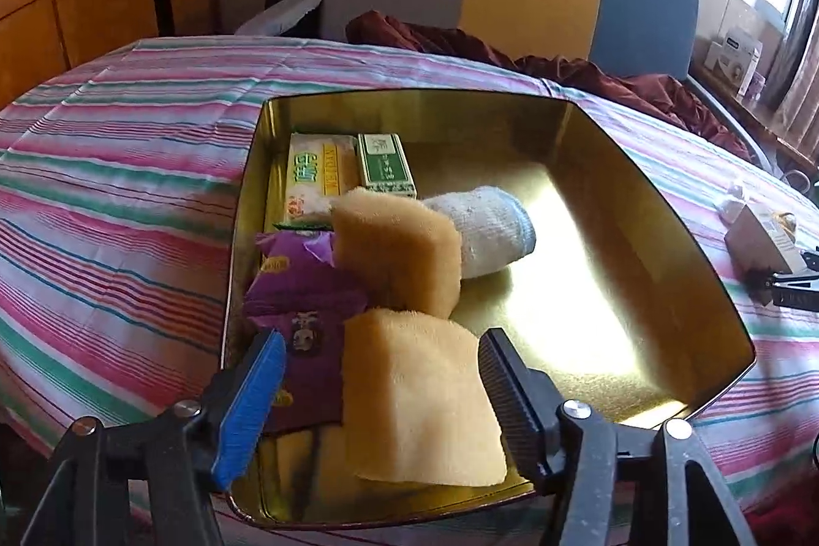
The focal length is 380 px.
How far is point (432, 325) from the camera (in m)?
0.141
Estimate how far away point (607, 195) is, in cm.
27.4
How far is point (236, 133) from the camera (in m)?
0.323
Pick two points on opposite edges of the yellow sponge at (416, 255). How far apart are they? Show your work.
Real size ≈ 5.8 cm
Endpoints: (333, 239), (461, 265)
Apparent size = sqrt((461 - 333)^2 + (265 - 239)^2) = 131 px
